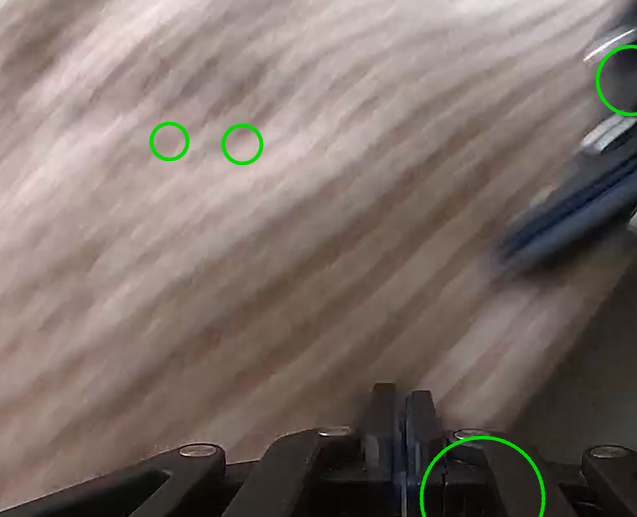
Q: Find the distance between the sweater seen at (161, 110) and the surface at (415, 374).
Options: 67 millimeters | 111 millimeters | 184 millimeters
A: 111 millimeters
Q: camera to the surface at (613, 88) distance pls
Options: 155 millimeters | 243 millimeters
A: 155 millimeters
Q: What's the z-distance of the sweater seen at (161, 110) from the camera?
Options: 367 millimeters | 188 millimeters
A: 188 millimeters
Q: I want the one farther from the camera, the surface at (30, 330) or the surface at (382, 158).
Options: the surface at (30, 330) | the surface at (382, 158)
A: the surface at (382, 158)
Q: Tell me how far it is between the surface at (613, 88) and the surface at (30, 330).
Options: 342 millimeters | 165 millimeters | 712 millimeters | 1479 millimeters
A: 165 millimeters
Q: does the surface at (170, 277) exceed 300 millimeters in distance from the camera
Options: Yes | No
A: No
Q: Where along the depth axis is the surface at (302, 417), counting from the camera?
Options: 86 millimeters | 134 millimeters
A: 134 millimeters
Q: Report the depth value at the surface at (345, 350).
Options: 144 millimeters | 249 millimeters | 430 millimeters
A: 144 millimeters
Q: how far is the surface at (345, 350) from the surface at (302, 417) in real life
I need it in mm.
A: 19 millimeters
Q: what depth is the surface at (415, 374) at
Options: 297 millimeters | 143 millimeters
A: 143 millimeters
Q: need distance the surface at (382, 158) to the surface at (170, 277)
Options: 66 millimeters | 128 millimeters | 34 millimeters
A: 66 millimeters
